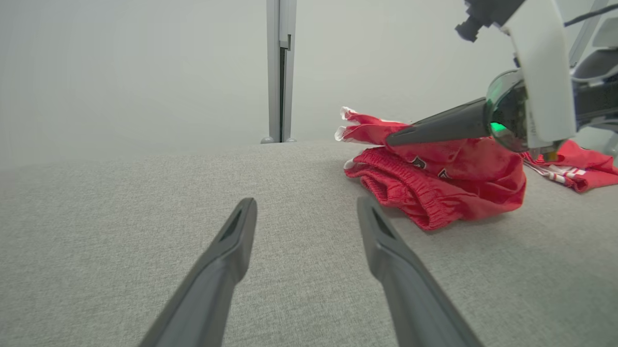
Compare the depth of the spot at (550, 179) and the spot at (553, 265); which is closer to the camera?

spot at (553, 265)

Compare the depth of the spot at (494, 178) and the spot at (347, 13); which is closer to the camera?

spot at (494, 178)

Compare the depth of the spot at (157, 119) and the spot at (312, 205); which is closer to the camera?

spot at (312, 205)

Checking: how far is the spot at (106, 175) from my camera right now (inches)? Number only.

12.0

